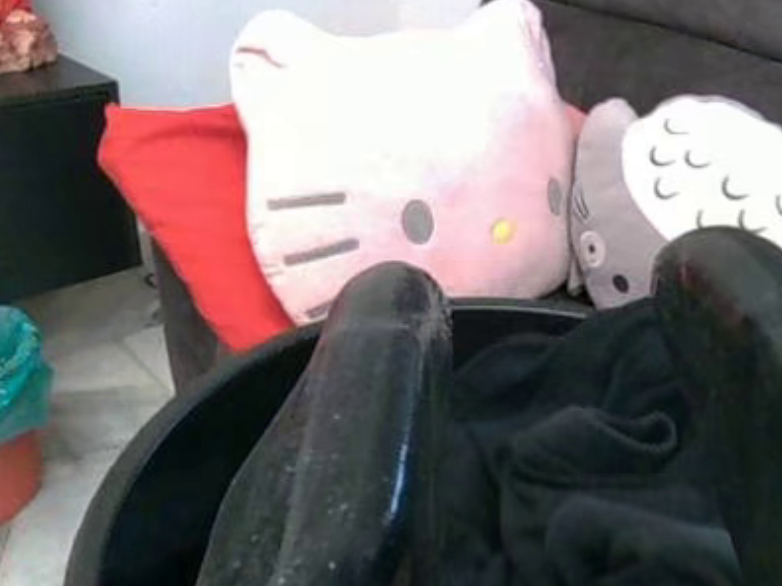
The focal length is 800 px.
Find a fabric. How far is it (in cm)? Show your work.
Location: (174, 160)
Endpoints: (163, 111), (216, 332)
Span in pixels = √((216 − 163)² + (332 − 111)²) = 227 px
Real span ≈ 24.6 cm
Distance from the camera = focal length × real span / span in pixels = 800 × 24.6 / 227 = 86.7 cm
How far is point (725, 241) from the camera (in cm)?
9.8
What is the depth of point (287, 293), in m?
0.741
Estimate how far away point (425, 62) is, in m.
0.791
